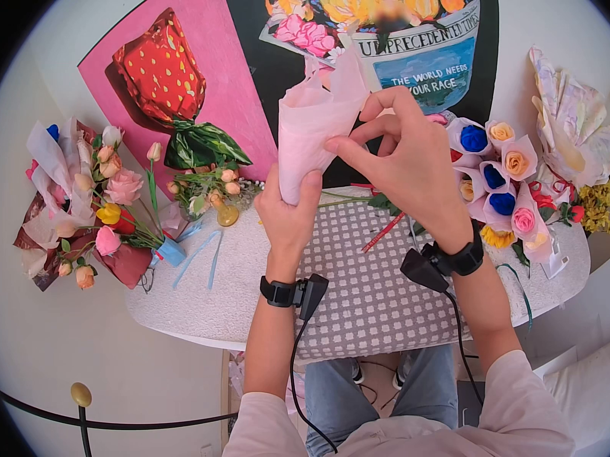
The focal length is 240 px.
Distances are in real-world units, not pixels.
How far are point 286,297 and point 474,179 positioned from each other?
0.385 metres

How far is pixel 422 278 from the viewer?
0.234 metres

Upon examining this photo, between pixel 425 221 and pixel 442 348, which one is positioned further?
pixel 442 348

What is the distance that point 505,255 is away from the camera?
34.4 centimetres

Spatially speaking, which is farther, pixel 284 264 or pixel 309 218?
pixel 284 264

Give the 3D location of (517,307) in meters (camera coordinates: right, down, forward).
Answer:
(0.392, 0.143, 0.282)

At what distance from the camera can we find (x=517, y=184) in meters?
0.362

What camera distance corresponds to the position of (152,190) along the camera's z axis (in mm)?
437

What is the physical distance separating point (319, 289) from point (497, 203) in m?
0.377

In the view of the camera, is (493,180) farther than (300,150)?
Yes

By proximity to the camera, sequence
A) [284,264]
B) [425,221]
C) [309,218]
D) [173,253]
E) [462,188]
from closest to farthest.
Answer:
[425,221] < [309,218] < [284,264] < [462,188] < [173,253]

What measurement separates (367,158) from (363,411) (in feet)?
2.165

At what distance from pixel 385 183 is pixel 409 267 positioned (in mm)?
104

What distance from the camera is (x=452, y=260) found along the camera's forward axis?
0.210 meters

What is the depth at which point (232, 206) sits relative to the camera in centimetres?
54.5

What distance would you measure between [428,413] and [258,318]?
52.0 centimetres

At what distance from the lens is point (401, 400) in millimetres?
499

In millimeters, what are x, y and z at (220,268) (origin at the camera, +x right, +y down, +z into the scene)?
(-186, 86, 486)

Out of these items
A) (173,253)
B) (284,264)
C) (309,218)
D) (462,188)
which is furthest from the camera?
(173,253)

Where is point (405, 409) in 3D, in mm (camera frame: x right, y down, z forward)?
(268, 501, 460)

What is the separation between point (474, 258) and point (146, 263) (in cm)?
69.7

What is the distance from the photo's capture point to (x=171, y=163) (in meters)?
0.534

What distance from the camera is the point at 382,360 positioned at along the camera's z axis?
92.3 centimetres
